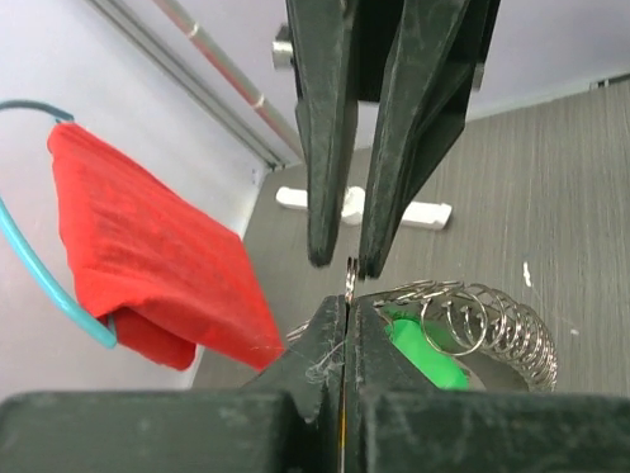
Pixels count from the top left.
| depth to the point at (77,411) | 3.4 centimeters |
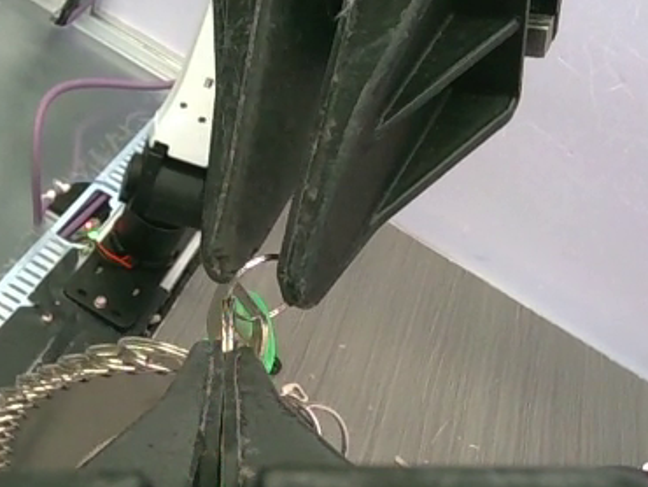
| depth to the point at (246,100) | 14.5 centimeters |
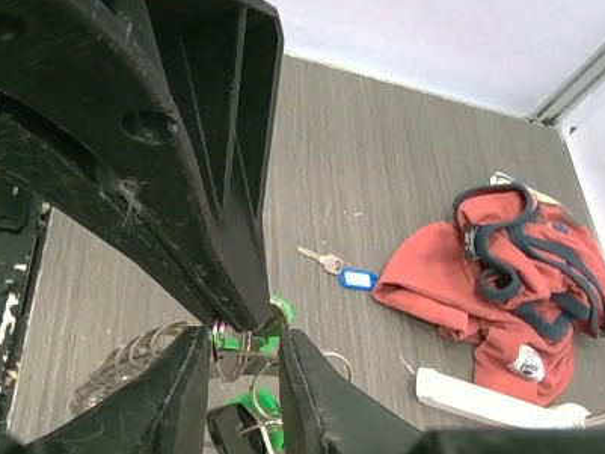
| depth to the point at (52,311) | 49.8 centimeters |
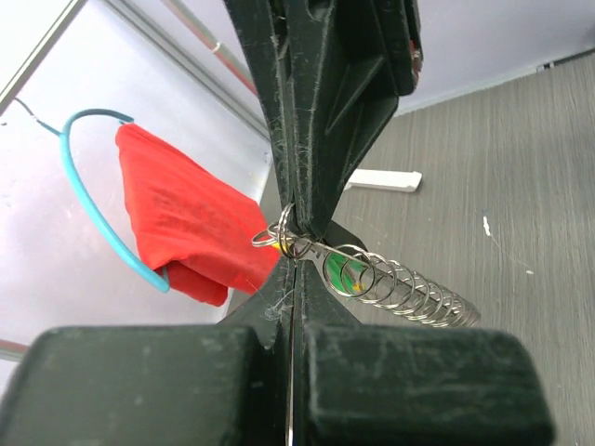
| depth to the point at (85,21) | 67.6 centimeters |
